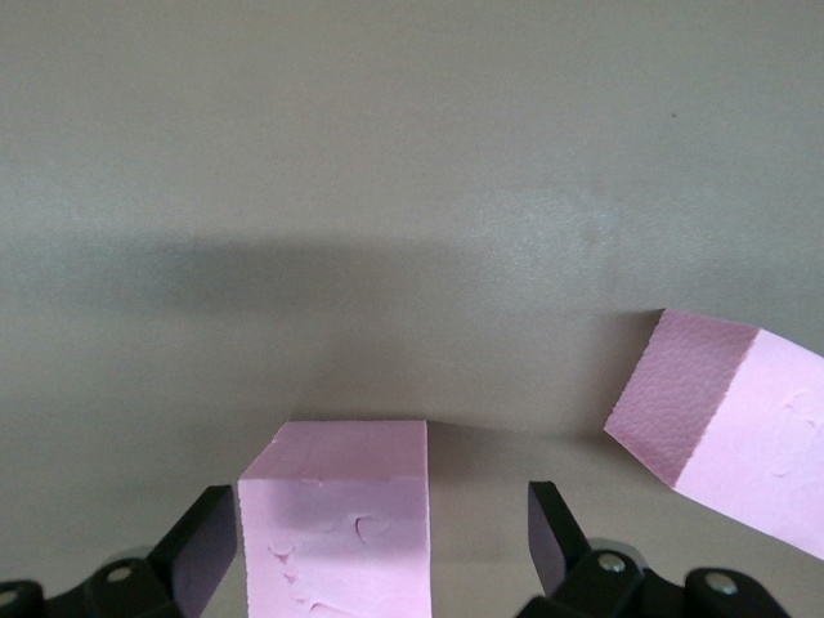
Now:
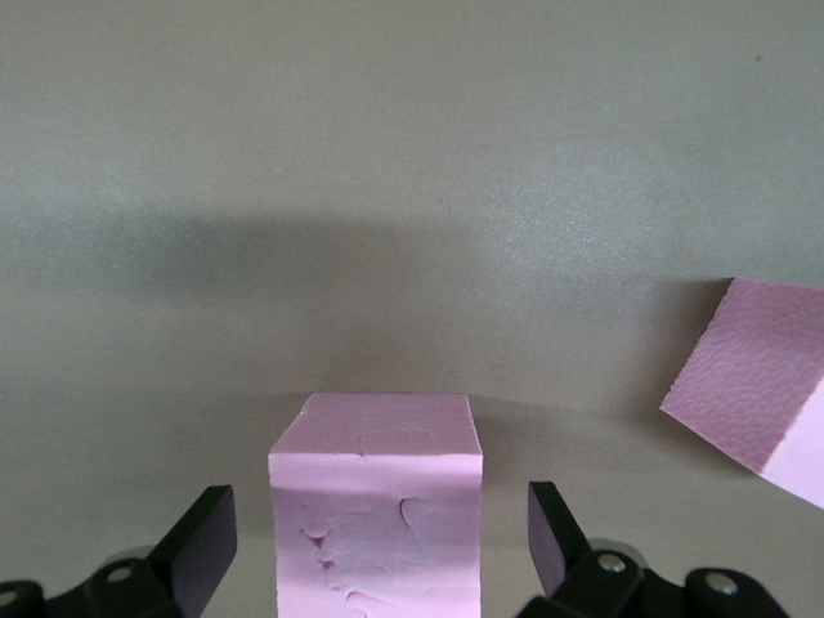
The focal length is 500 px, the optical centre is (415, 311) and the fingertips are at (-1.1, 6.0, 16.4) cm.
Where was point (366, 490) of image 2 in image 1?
[325, 511]
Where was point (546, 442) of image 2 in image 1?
[500, 462]
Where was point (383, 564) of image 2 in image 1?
[342, 578]
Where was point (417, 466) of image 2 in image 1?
[371, 489]
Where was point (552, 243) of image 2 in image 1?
[499, 282]
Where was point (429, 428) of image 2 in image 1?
[385, 453]
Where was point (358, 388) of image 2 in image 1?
[329, 411]
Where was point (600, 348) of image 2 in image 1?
[546, 376]
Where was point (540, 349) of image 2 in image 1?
[492, 377]
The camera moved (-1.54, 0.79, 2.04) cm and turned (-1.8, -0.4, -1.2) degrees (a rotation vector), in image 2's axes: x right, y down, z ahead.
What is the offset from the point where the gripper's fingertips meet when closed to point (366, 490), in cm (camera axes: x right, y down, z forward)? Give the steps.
Match in image 1: (325, 511)
Lens distortion: small
Without the rotation = (325, 511) rotated by (1.8, 0.4, 1.2) degrees = (326, 491)
Disparity in x = 326 - 366 = -40 px
Pixels from centre = 326 - 415 = -89 px
Depth = (focal length × move right - pixels from centre × move ahead) / disparity = (500 × (-1.54) - (-89) × 2.04) / (-40) = (-770 - (-181.56)) / (-40) = -588.44 / (-40) = 14.7 cm
Right of the camera = (x - centre x) × depth / focal length = (366 - 415) × 14.7 / 500 = -1.4 cm
Down from the camera = (y - centre y) × depth / focal length = (490 - 311) × 14.7 / 500 = 5.3 cm
From the fingertips = (right, down, depth) - fingertips = (-1.4, 5.3, 14.7) - (-1.1, 6.0, 16.4) = (-0.3, -0.7, -1.7) cm
Would closing now pinch that exact spot? yes
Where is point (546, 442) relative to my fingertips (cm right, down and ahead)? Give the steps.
Match in image 1: (500, 462)
Lens distortion: small
Without the rotation = (500, 462) rotated by (1.8, 0.4, 1.2) degrees = (500, 447)
Disparity in x = 500 - 546 = -46 px
Pixels from centre = 500 - 415 = 85 px
Depth = (focal length × move right - pixels from centre × move ahead) / disparity = (500 × (-1.54) - 85 × 2.04) / (-46) = (-770 - 173.4) / (-46) = -943.4 / (-46) = 20.5 cm
Right of the camera = (x - centre x) × depth / focal length = (546 - 415) × 20.5 / 500 = 5.4 cm
Down from the camera = (y - centre y) × depth / focal length = (442 - 311) × 20.5 / 500 = 5.4 cm
From the fingertips = (right, down, depth) - fingertips = (5.4, 5.4, 20.5) - (-1.1, 6.0, 16.4) = (6.5, -0.6, 4.1) cm
Would closing now pinch that exact spot? no
